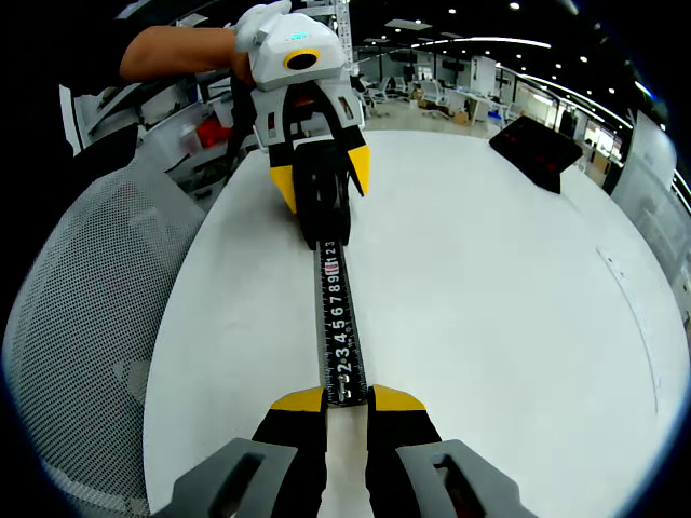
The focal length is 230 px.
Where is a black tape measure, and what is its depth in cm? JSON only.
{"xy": [341, 356], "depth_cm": 13.1}
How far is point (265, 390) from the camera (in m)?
0.13
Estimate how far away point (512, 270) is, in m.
0.18
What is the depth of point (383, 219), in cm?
22.9
